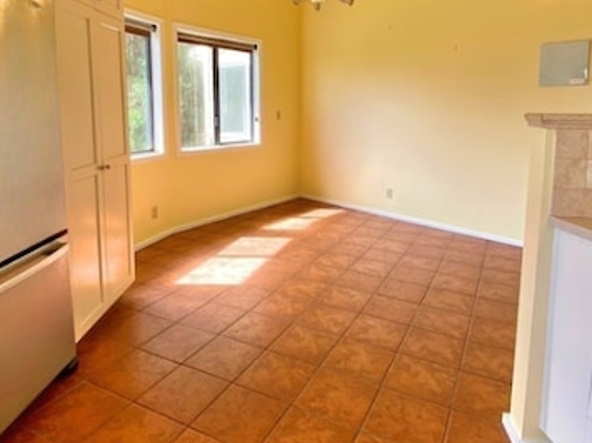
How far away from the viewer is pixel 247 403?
1.98m

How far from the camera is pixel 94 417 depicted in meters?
1.90

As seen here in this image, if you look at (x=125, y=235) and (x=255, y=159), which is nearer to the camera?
(x=125, y=235)

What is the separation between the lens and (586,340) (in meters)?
1.44

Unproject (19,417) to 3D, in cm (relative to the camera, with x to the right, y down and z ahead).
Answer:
(-110, 76, 187)

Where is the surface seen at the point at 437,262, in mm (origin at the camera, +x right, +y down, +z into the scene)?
(1129, 293, 3545)

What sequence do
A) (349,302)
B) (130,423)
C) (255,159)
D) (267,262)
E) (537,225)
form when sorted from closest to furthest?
(537,225), (130,423), (349,302), (267,262), (255,159)

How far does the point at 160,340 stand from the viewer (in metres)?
2.43

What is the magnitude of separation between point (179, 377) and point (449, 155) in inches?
125

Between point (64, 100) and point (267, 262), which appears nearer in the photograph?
point (64, 100)

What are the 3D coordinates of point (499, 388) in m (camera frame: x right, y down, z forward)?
(0.91, 0.73, 2.08)

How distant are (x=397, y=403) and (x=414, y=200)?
2.85 meters

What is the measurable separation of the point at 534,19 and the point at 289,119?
2.82 meters

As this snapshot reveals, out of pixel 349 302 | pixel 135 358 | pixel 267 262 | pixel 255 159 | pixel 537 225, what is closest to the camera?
pixel 537 225

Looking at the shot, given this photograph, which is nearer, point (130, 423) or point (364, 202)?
point (130, 423)

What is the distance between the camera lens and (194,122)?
4.23 metres

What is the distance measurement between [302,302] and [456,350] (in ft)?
3.09

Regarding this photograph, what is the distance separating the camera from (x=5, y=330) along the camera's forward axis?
5.32 ft

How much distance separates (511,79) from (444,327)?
7.58 ft

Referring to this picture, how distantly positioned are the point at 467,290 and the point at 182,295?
6.28 ft

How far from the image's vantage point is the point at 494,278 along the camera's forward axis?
3238 millimetres

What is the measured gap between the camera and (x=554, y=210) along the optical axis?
1.49 meters

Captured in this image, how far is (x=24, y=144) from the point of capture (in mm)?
1594
